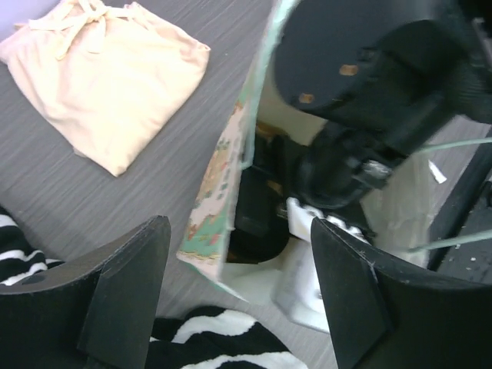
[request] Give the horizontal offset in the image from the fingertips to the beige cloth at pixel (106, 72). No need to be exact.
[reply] 21 cm left
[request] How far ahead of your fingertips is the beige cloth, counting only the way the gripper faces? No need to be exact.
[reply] ~34 cm
